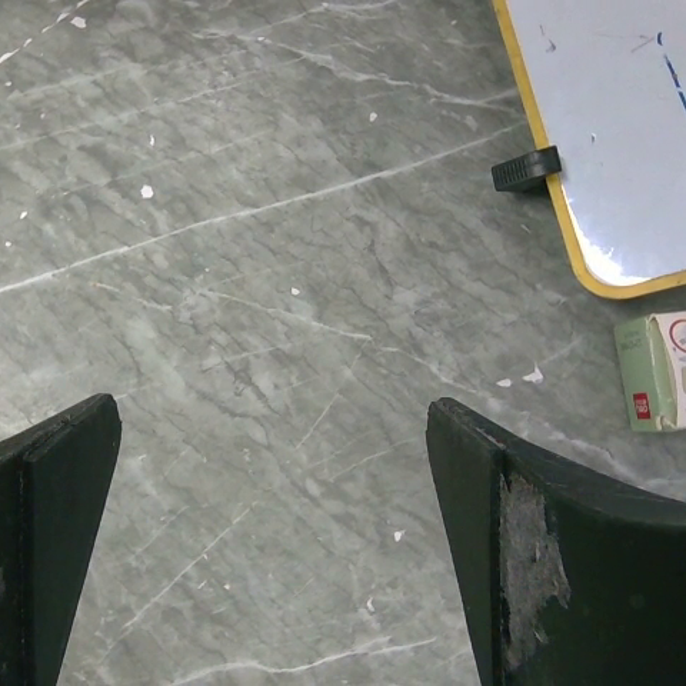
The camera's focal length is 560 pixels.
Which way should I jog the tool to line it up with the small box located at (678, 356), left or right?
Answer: right
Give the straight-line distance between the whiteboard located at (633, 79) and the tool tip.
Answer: about 239 mm
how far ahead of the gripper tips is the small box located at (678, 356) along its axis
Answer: about 73 mm
